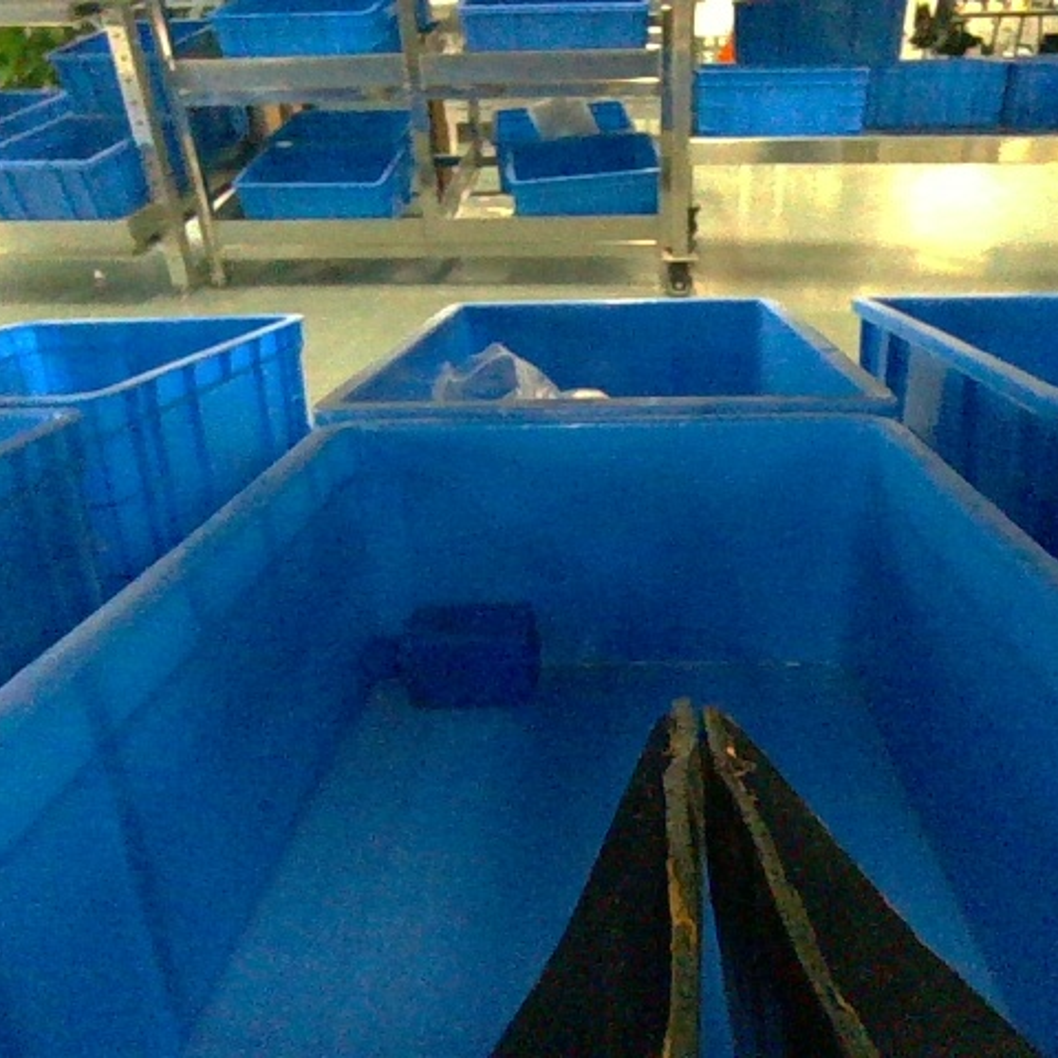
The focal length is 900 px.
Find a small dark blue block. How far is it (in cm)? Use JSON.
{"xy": [466, 653], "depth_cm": 49.5}
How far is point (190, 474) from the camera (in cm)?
71.5
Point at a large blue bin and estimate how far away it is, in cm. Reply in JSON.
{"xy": [155, 664], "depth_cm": 29.2}
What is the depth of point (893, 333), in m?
0.801
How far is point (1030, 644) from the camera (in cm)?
29.7
